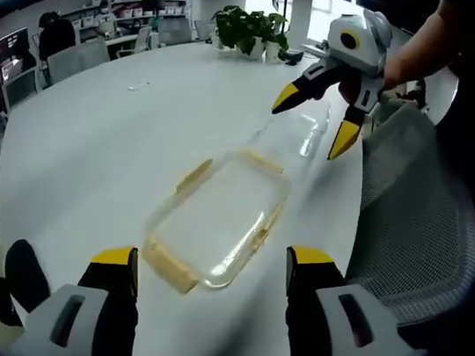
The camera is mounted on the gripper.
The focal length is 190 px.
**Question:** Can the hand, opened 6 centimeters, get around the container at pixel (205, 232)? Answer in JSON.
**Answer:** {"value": false}

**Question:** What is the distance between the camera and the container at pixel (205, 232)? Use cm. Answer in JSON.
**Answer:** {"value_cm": 18.6}

